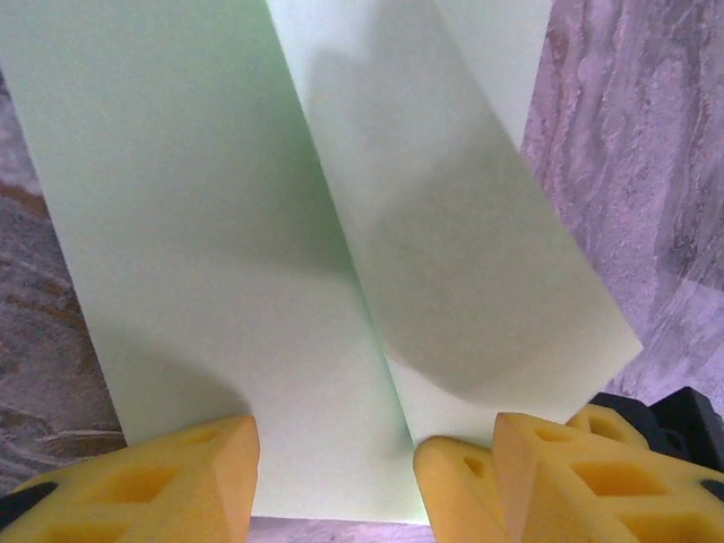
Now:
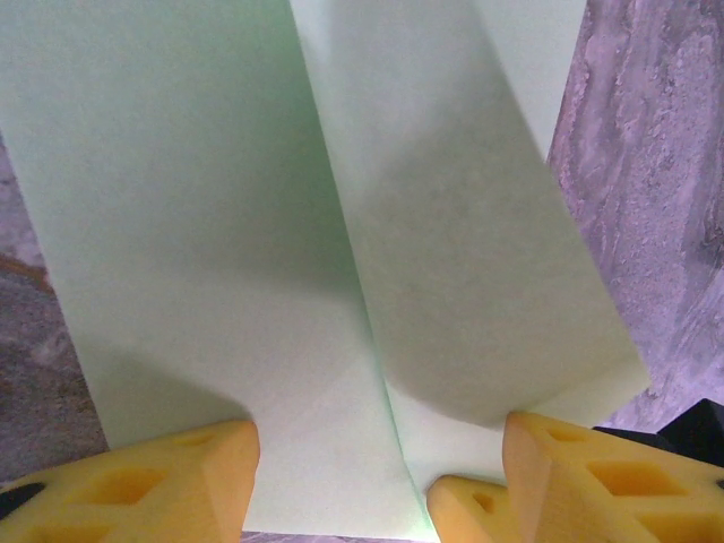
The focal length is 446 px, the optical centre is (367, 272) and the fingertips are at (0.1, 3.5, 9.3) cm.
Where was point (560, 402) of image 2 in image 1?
[551, 377]
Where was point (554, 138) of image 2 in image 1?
[550, 145]
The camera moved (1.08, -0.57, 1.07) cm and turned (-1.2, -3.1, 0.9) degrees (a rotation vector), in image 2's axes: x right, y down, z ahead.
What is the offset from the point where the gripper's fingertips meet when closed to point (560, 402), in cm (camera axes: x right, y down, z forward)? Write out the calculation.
In image 1: (551, 377)
Lens distortion: small
Without the rotation = (551, 377) rotated by (1.2, 3.1, -0.9) degrees = (581, 366)
Disparity in y = 366 - 402 = -36 px
Pixels from centre = 366 - 272 = 94 px
Depth = (focal length * move down - pixels from centre * move ahead) / disparity = (446 * (-0.57) - 94 * 1.07) / (-36) = (-254.22 - 100.58) / (-36) = -354.8 / (-36) = 9.9 cm
Right of the camera = (x - centre x) * depth / focal length = (560 - 367) * 9.9 / 446 = 4.3 cm
Down from the camera = (y - centre y) * depth / focal length = (402 - 272) * 9.9 / 446 = 2.9 cm
Offset = (right, down, depth) - fingertips = (4.3, 2.9, 9.9) - (0.1, 3.5, 9.3) = (4.2, -0.6, 0.6) cm
Is that point where the fingertips would close? maybe
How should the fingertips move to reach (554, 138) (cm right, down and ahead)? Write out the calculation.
In image 1: (550, 145)
Lens distortion: small
Without the rotation = (550, 145) rotated by (1.2, 3.1, -0.9) degrees = (578, 128)
Disparity in x = 578 - 554 = 24 px
Pixels from centre = 578 - 367 = 211 px
Depth = (focal length * move right - pixels from centre * move ahead) / disparity = (446 * 1.08 - 211 * 1.07) / 24 = (481.68 - 225.77) / 24 = 255.91 / 24 = 10.7 cm
Right of the camera = (x - centre x) * depth / focal length = (554 - 367) * 10.7 / 446 = 4.5 cm
Down from the camera = (y - centre y) * depth / focal length = (138 - 272) * 10.7 / 446 = -3.2 cm
Offset = (right, down, depth) - fingertips = (4.5, -3.2, 10.7) - (0.1, 3.5, 9.3) = (4.4, -6.7, 1.4) cm
Is that point where the fingertips would close? no
